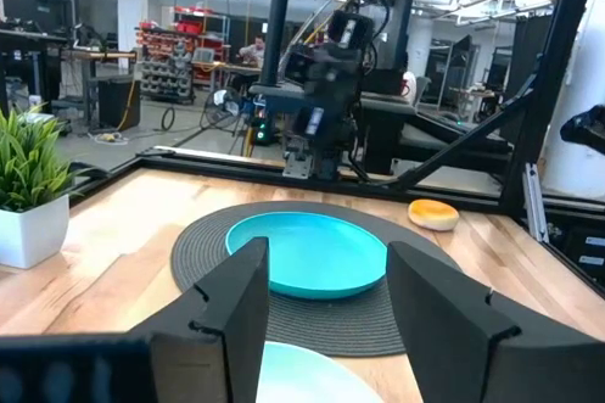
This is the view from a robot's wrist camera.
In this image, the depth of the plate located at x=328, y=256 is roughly 43.4 cm.
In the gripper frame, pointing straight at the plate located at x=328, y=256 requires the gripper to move down.
